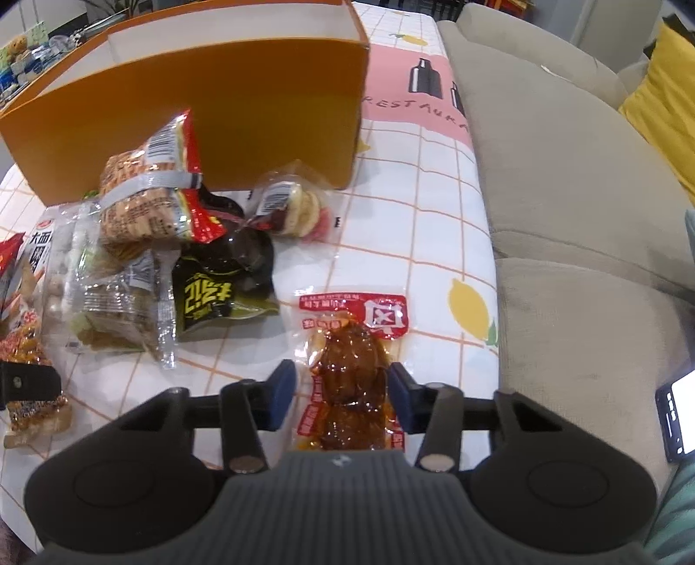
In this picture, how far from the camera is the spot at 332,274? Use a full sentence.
The spot at 332,274 appears at a camera distance of 19.7 cm.
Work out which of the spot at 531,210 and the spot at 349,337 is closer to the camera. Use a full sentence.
In this photo, of the spot at 531,210 and the spot at 349,337, the one closer to the camera is the spot at 349,337.
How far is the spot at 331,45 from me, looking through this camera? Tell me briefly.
The depth of the spot at 331,45 is 13.6 cm.
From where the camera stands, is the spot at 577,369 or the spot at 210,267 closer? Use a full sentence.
Of the spot at 210,267 and the spot at 577,369, the one nearer the lens is the spot at 210,267.
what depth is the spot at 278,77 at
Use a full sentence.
Along the camera's viewing axis, the spot at 278,77 is 15.0 cm out.
